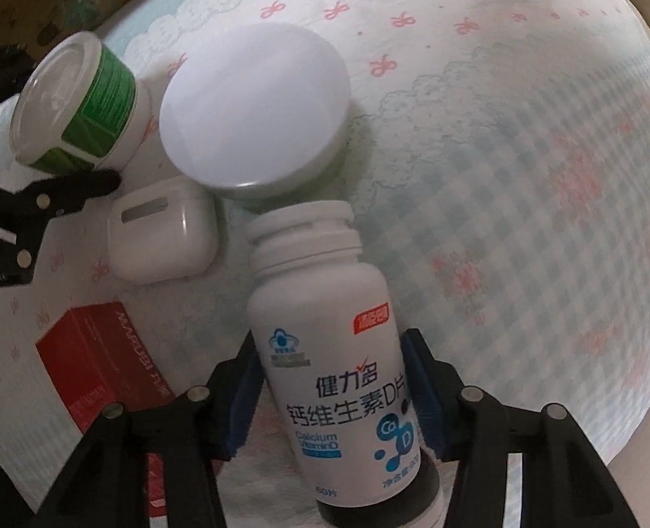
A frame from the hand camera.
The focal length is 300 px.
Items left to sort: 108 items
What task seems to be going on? Picking up a white bottle
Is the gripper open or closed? Partly open, around a bottle
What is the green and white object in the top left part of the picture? A tub with a lid
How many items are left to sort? There are 108 items left to sort.
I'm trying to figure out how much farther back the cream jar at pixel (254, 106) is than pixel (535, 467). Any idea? 29 mm.
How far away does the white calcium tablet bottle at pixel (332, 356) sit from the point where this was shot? 76 mm.
